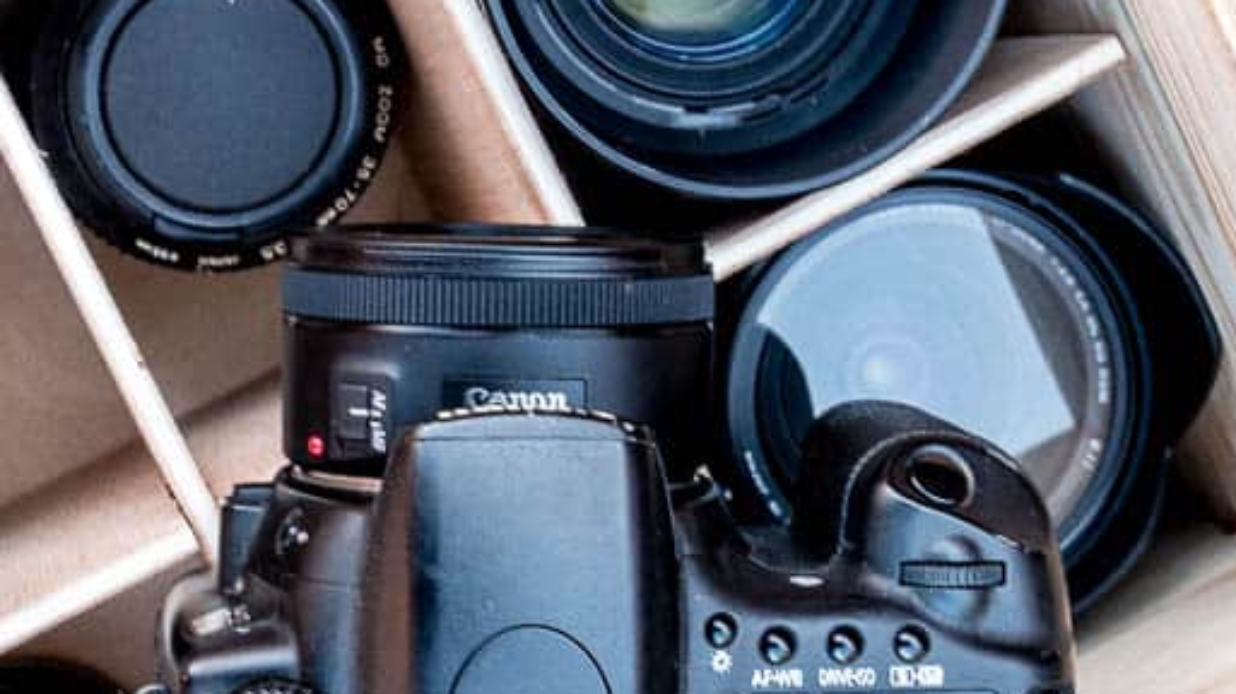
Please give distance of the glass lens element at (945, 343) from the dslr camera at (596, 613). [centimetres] 15.6
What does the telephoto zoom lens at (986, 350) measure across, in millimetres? 94
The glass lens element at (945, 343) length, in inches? 2.8
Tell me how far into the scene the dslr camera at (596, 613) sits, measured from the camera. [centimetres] 50.2
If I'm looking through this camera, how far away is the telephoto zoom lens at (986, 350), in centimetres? 63.6
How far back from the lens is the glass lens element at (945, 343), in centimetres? 63.6
